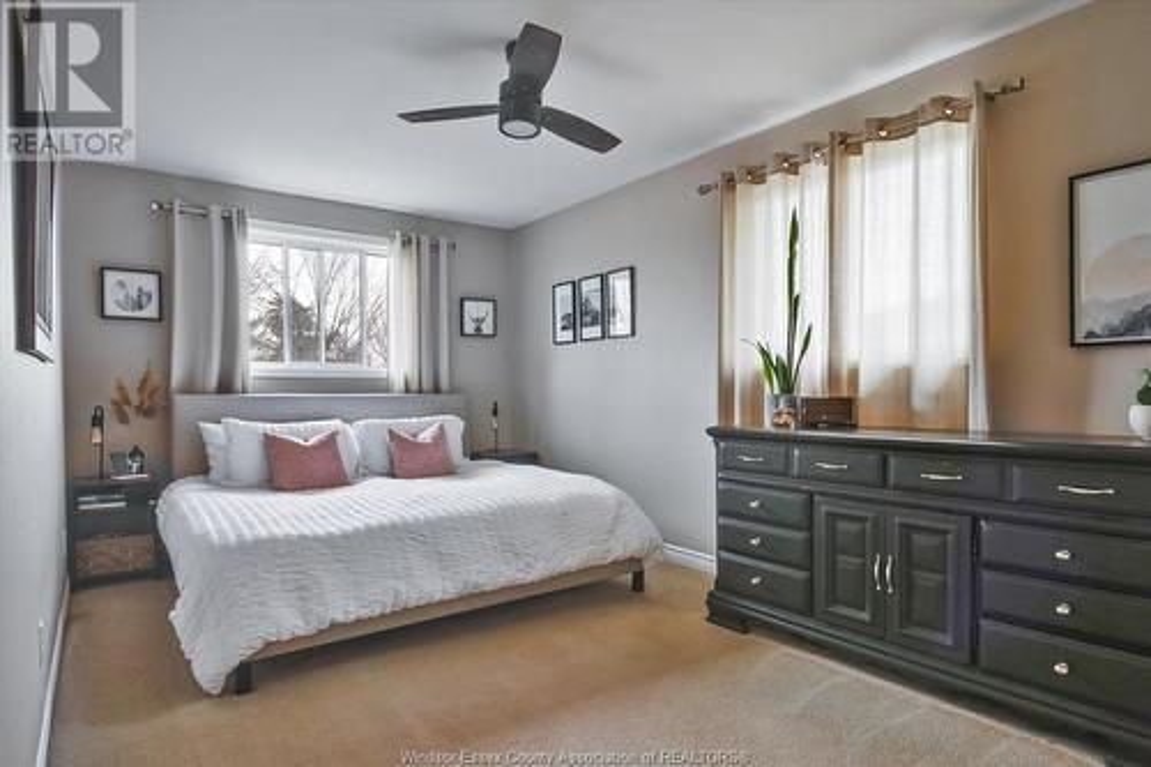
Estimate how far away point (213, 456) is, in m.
4.109
